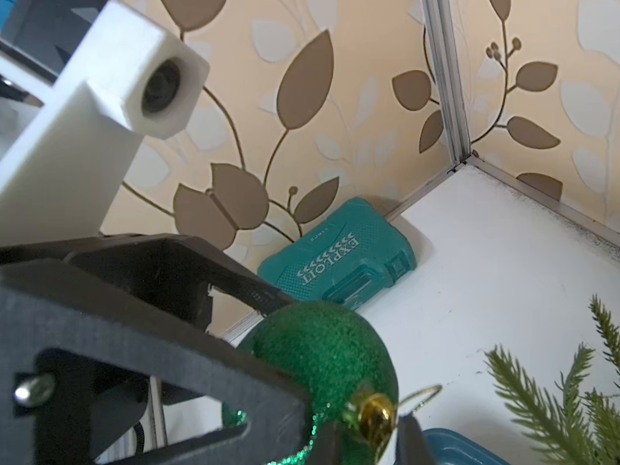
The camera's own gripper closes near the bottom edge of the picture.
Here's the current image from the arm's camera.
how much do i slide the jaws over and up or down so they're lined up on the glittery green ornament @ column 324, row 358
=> 1 cm to the left and 1 cm up
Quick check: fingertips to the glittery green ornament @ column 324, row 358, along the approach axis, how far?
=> 2 cm
